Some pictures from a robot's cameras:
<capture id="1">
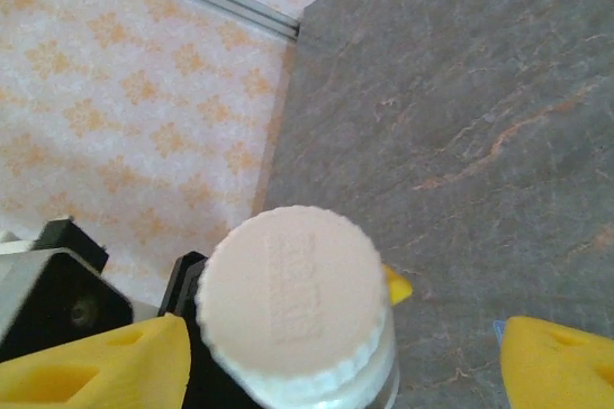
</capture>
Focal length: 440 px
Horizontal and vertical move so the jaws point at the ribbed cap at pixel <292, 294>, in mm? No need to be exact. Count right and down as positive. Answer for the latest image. (-11, -8)
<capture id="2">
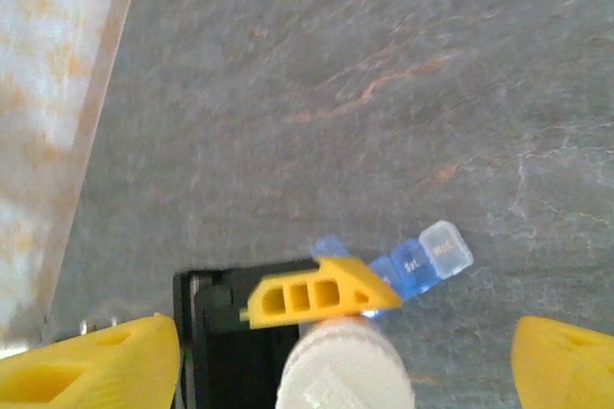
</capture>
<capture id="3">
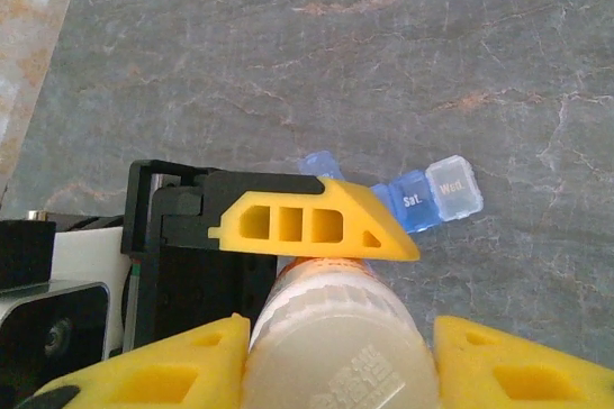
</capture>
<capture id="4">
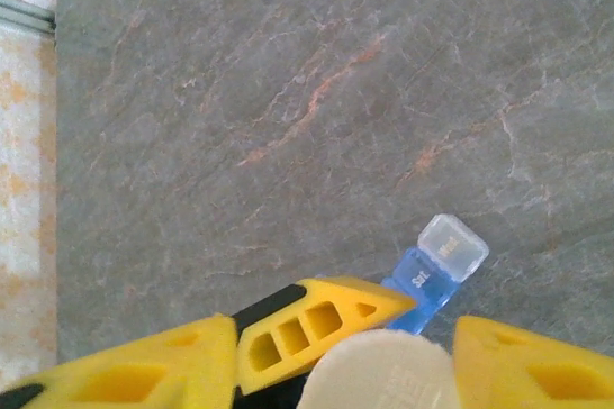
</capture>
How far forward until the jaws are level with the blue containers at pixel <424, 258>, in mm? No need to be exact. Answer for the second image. 213
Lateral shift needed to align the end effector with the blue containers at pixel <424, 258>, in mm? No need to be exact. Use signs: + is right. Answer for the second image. 63
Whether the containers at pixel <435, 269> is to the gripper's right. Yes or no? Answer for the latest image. yes
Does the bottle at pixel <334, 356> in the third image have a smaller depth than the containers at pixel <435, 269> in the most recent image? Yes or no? yes
